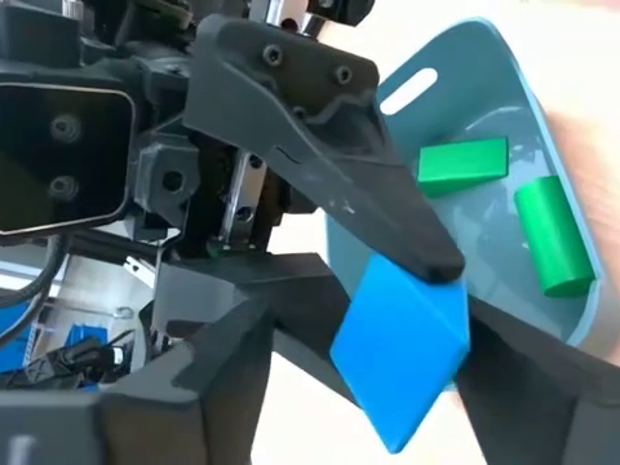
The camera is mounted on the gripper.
**Does a push to the right in the image carry the green cylinder at pixel [543, 208] toward or away from the blue block at pixel [399, 349]?**
Away from.

**If image x increased to the left instead, would the x of the blue block at pixel [399, 349] minus the x of the green cylinder at pixel [543, 208] be negative or positive?**
Positive.

**Which side of the image, right or left, is farther from the teal tray at pixel [477, 103]?**
Left.

**Is the teal tray at pixel [477, 103] closer to the left or right edge of the photo?**
Right.

